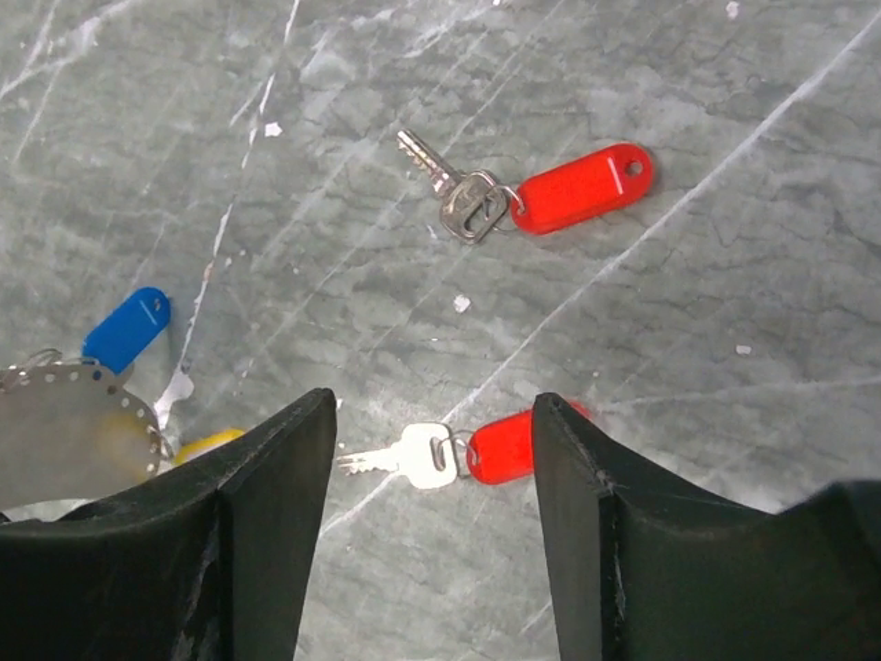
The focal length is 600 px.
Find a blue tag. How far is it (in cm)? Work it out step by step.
Location: (135, 322)
Edge pixels: (111, 312), (145, 346)
Apparent size = √((145 - 111)² + (346 - 312)²) = 48 px
True size ≈ 2.0 cm
Distance from the camera = focal length · true size / apparent size = 600 · 2.0 / 48 = 25.0 cm
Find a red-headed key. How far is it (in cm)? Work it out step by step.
Location: (602, 182)
Edge pixels: (512, 216), (652, 163)
Apparent size = √((652 - 512)² + (216 - 163)²) = 150 px
True size ≈ 4.9 cm
Distance from the camera = focal length · true size / apparent size = 600 · 4.9 / 150 = 19.6 cm
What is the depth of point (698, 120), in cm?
19.3
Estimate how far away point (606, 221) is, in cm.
20.6
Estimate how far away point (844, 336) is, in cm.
18.3
